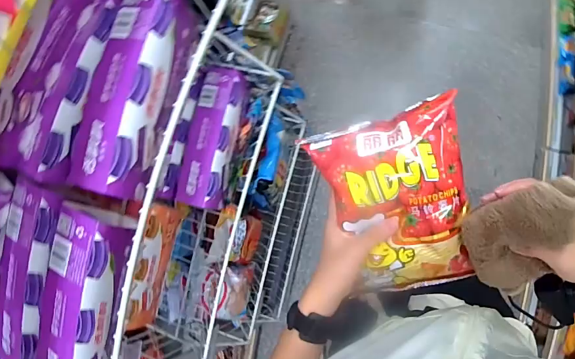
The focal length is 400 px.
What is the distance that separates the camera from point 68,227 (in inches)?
16.39

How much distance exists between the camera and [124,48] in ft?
1.41

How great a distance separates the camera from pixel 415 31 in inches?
59.73

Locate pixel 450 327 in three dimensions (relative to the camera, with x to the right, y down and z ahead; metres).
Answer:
(0.153, 0.152, 0.355)

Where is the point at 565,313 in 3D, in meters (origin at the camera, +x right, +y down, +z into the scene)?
(0.284, 0.156, 0.336)

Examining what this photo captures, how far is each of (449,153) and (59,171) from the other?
468 millimetres

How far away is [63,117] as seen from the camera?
45.1 cm

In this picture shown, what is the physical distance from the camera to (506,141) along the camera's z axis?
1338mm

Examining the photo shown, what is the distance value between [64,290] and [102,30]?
0.32 m

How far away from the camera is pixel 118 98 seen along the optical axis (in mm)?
425

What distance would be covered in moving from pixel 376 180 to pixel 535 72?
138.8 cm

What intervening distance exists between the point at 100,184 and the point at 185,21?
23.7cm

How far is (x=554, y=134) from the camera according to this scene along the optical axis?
45.50 inches

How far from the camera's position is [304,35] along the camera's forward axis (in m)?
1.64

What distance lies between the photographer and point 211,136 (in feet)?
2.35

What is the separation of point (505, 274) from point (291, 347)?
233 mm

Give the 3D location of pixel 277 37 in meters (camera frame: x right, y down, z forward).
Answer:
(-0.048, -0.529, 1.454)

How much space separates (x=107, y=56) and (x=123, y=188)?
15.8 cm
